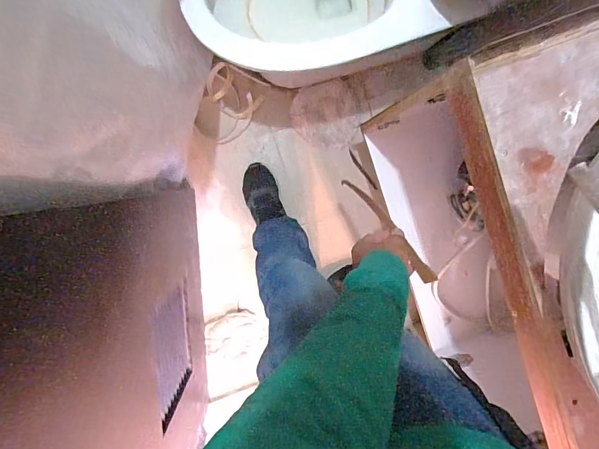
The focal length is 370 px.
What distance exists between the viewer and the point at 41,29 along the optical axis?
1.233 ft

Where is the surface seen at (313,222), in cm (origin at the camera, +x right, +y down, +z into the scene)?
(4.6, -0.7, 119.6)

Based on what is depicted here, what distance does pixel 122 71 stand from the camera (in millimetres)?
525

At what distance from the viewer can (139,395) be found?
0.732 metres

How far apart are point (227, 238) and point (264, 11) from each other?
638 mm

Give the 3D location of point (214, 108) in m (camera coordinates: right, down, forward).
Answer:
(-0.240, -0.328, 1.053)

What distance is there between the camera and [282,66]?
29.71 inches

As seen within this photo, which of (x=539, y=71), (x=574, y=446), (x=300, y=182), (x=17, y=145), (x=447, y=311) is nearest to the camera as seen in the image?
(x=17, y=145)

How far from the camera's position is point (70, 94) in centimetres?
42.2

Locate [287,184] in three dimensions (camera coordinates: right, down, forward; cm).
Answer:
(-3.9, -12.6, 117.4)

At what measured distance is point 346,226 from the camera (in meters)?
1.191

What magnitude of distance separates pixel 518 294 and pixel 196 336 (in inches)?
34.32

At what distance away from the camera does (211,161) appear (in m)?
1.105

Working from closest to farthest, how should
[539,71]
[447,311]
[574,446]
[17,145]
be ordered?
1. [17,145]
2. [539,71]
3. [574,446]
4. [447,311]

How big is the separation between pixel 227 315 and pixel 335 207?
0.493 m

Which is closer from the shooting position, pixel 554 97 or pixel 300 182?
pixel 554 97

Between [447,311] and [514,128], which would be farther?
[447,311]

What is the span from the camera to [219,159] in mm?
1112

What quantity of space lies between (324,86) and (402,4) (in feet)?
1.250

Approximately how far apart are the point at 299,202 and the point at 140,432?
0.731m

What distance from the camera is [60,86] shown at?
40.5 centimetres

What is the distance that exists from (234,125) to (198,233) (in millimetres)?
347

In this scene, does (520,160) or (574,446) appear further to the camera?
(574,446)
